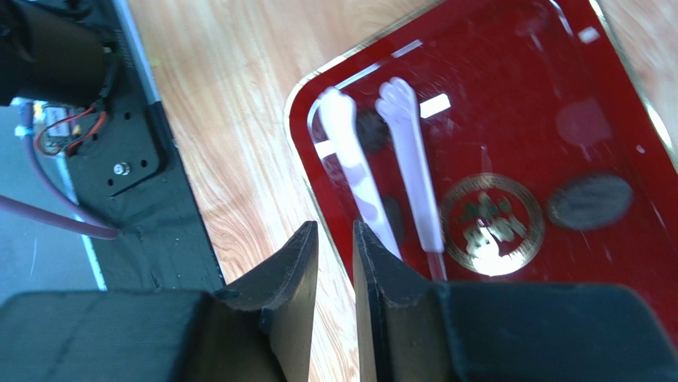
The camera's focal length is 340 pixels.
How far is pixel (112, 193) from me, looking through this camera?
28 centimetres
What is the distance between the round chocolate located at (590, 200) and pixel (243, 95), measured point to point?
22 centimetres
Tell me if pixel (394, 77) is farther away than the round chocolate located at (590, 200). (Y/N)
Y
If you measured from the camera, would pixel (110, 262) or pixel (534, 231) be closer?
pixel (534, 231)
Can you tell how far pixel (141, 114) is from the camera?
26 centimetres
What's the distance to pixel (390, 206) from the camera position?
21 centimetres
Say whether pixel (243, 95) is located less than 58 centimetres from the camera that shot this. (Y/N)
Y
